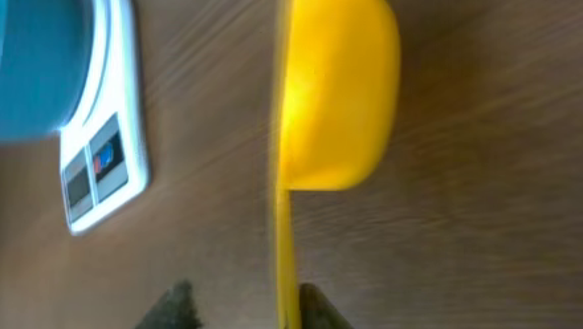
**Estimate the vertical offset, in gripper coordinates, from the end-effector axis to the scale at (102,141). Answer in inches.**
down: 2.8 inches

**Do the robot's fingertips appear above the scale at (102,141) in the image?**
no

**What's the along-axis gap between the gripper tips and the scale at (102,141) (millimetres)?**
about 244 millimetres

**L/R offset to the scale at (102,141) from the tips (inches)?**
left: 4.7 inches

